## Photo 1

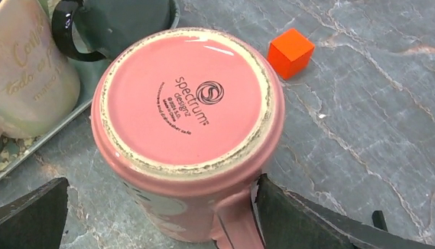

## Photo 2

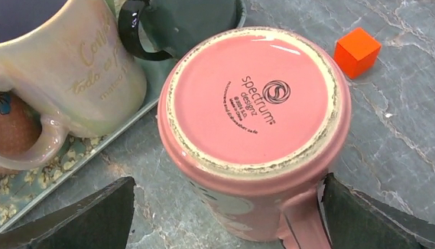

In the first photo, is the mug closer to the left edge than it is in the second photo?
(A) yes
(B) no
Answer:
(A)
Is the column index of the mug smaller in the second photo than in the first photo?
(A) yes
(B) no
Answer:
(B)
